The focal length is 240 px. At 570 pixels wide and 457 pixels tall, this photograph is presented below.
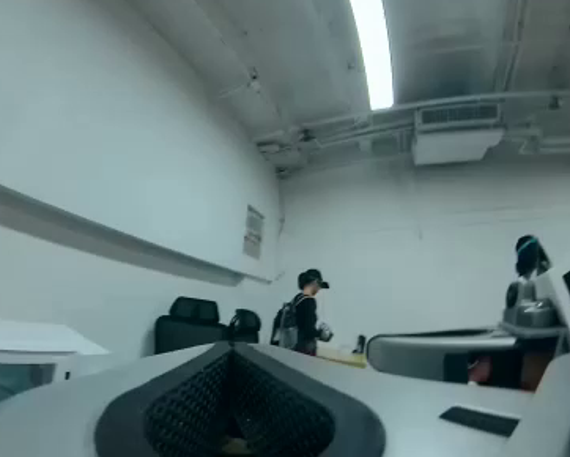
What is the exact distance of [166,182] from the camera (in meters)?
1.399

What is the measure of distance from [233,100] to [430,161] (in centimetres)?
229.7

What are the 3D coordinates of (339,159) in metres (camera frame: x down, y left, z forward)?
(-0.895, -0.732, 3.119)

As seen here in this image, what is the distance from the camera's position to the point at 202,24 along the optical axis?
1298 millimetres

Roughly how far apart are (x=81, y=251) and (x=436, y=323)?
319.7cm

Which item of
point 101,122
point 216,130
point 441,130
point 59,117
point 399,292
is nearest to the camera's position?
point 59,117

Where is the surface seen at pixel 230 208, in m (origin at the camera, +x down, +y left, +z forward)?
(-0.182, 0.490, 2.115)

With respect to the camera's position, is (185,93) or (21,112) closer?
(21,112)

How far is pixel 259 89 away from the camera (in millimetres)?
1808

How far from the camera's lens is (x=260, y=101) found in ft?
6.862

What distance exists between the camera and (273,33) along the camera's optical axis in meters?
1.574

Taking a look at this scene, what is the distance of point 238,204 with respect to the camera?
2.251 metres

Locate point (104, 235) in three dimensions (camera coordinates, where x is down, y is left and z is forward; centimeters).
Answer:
(4.2, 99.9, 108.0)

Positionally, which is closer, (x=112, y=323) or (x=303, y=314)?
(x=112, y=323)

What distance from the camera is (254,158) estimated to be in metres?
2.631

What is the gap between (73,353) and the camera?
37.4cm

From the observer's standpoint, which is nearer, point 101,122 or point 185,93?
point 101,122

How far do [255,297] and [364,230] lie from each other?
1494 millimetres

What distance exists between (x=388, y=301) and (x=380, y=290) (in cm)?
14.9

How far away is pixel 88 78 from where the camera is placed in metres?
0.849

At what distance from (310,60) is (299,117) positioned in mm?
702

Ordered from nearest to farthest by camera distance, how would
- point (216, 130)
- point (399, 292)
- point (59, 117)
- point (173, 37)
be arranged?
point (59, 117)
point (173, 37)
point (216, 130)
point (399, 292)

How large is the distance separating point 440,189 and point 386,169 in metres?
0.685
